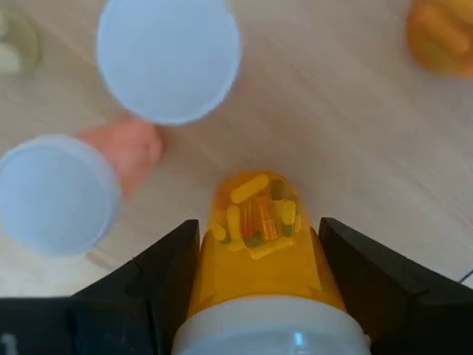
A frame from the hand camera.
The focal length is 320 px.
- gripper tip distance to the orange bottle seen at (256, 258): 33 mm
